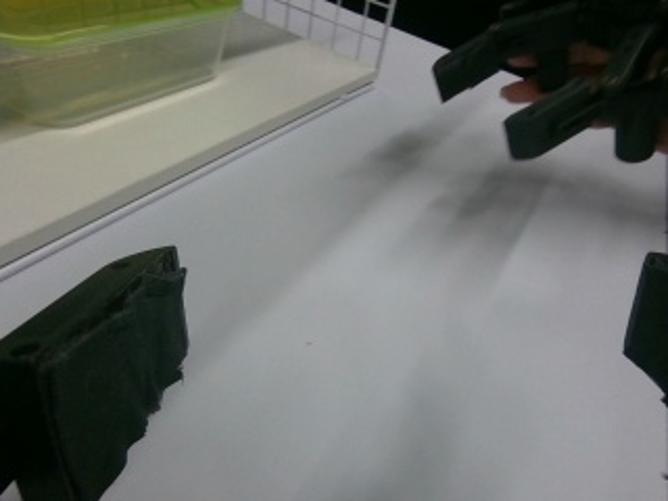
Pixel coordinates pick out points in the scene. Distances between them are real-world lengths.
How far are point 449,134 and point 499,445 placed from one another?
0.253 metres

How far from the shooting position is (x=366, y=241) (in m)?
0.239

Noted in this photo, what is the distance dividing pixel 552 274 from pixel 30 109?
0.929ft

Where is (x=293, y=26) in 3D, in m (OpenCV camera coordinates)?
(-0.040, -0.224, 0.455)

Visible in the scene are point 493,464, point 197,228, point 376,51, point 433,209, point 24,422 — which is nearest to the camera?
point 24,422

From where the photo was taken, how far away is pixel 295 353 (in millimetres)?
180

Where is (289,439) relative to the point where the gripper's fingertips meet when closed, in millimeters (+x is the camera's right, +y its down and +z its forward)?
(-32, 62, 43)

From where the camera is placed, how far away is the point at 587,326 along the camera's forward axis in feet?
0.718

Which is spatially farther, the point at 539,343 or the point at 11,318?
the point at 539,343

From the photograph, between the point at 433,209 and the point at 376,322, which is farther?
the point at 433,209

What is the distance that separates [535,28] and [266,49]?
212mm

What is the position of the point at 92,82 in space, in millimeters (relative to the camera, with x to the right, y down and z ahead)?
(-122, -85, 237)

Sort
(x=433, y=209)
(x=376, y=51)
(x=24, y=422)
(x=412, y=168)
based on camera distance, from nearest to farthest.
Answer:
1. (x=24, y=422)
2. (x=433, y=209)
3. (x=412, y=168)
4. (x=376, y=51)

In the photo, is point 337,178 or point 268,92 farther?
point 268,92

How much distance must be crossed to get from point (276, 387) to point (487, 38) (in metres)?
0.222

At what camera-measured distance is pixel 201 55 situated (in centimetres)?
28.9

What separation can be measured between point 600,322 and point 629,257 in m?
0.076

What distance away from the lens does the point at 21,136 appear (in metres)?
0.228

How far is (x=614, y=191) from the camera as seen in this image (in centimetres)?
33.6

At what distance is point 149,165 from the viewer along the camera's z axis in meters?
0.229

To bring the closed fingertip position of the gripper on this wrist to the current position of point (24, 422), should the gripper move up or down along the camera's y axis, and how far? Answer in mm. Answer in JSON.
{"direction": "down", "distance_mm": 19}

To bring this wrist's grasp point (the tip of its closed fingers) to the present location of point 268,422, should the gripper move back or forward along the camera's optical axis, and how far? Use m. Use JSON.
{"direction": "forward", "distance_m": 0.046}

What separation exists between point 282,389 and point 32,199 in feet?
0.437

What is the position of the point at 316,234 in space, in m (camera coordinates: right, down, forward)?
(-0.009, -0.008, 0.236)

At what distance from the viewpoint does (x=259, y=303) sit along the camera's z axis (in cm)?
19.5

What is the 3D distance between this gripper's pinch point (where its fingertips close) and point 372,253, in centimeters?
12.1

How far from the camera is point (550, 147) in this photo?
0.651 feet
